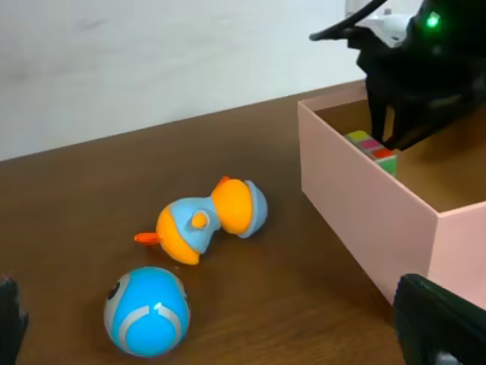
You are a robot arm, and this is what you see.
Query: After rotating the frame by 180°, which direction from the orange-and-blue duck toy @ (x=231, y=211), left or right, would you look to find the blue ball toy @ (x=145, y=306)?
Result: right
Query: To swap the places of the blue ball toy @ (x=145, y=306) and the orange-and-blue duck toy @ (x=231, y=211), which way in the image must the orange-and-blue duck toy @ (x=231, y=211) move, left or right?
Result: left
